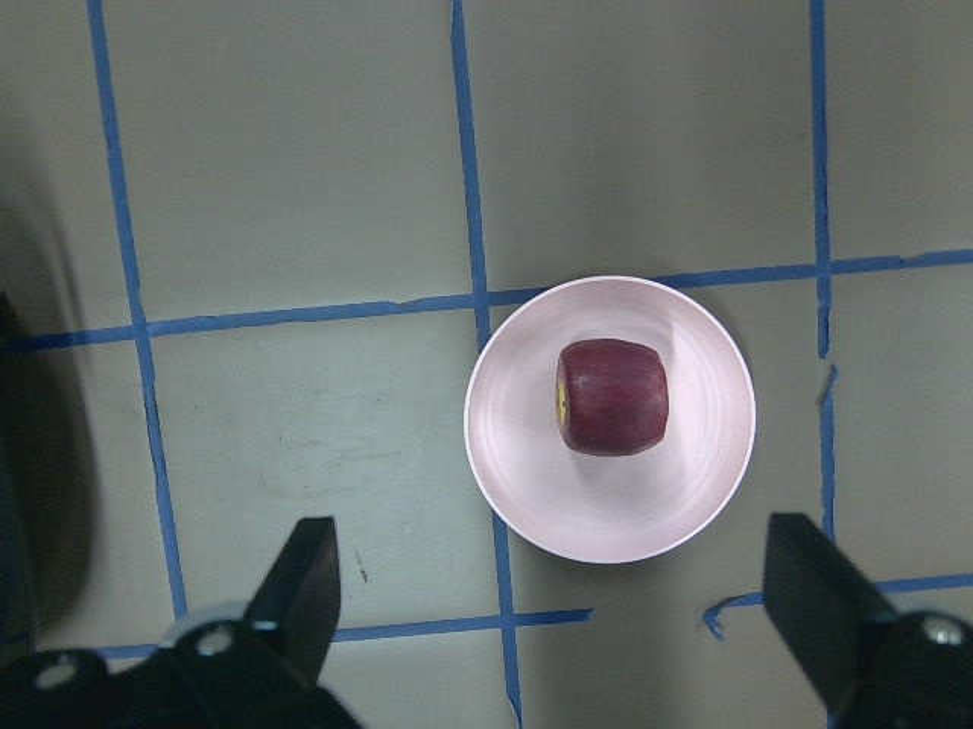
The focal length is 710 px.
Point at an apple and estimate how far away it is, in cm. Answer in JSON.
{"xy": [613, 388], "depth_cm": 42.3}
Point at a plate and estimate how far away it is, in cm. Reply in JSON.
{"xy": [583, 508], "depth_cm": 50.5}
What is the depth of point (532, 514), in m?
0.499
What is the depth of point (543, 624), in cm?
52.4
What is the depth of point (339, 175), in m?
0.482
